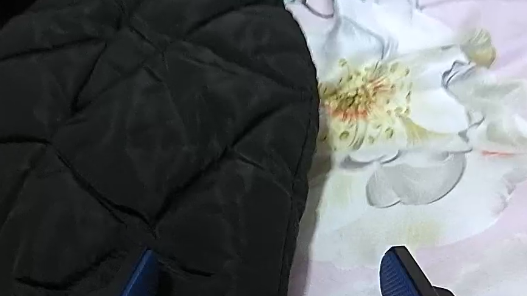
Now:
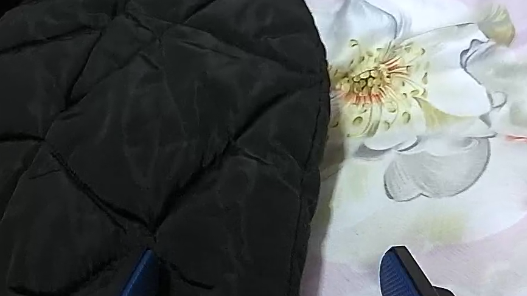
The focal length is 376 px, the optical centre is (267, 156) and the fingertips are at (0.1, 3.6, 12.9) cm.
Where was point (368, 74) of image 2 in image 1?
[355, 92]
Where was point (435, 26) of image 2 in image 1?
[420, 48]
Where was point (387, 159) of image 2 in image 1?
[370, 170]
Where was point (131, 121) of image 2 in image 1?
[134, 127]
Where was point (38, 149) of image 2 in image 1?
[44, 152]
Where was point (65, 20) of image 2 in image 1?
[71, 30]
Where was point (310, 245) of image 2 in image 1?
[297, 245]
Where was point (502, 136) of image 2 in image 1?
[478, 151]
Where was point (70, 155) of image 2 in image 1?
[75, 158]
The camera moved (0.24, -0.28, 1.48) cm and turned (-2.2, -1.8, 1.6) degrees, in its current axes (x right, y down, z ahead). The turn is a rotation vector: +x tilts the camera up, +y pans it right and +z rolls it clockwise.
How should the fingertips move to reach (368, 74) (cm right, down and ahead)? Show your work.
Same point in image 1: (355, 92)
Lens distortion: small
Without the rotation = (355, 92) rotated by (2.2, 1.8, -1.6) degrees = (366, 74)
Parallax in x = 366 - 368 = -2 px, too small to triangulate
Depth ≈ 20.1 cm
Right of the camera ≈ 5.6 cm
Down from the camera ≈ -4.6 cm
From the fingertips = (right, down, depth) - fingertips = (5.6, -4.6, 20.1) - (0.1, 3.6, 12.9) = (5.5, -8.2, 7.2) cm
Between the fingers? no
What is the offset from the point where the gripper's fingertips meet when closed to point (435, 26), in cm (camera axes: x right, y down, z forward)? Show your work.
Same point in image 1: (420, 48)
Lens distortion: too large to triangulate
Depth ≈ 20.7 cm
Right of the camera ≈ 10.4 cm
Down from the camera ≈ -8.1 cm
From the fingertips = (right, down, depth) - fingertips = (10.4, -8.1, 20.7) - (0.1, 3.6, 12.9) = (10.3, -11.7, 7.8) cm
Between the fingers? no
